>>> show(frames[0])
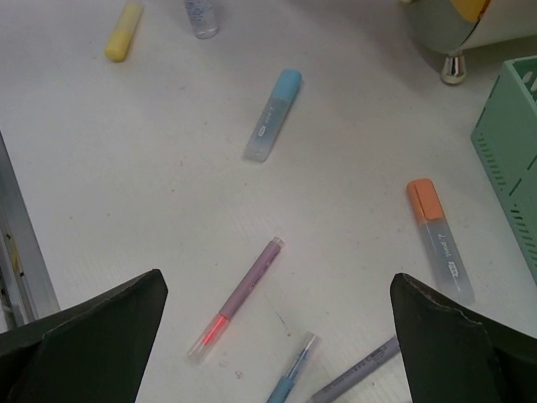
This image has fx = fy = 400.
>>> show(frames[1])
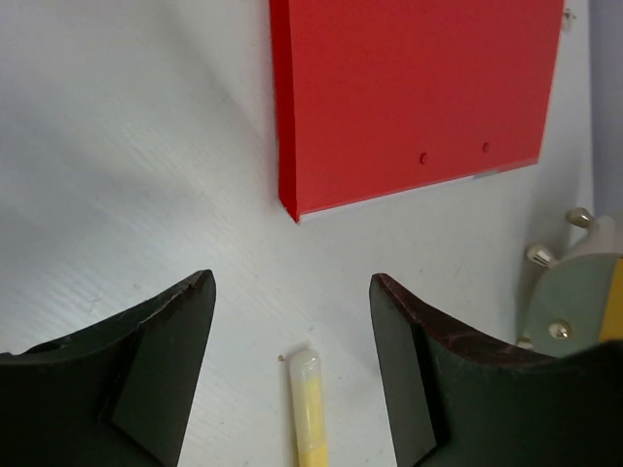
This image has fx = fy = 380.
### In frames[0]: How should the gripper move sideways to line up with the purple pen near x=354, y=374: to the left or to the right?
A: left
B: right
B

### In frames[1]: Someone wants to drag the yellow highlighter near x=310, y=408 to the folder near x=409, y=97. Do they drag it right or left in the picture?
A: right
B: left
A

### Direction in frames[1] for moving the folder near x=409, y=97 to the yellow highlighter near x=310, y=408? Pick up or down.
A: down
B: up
A

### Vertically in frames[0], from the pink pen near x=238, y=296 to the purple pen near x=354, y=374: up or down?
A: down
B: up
A

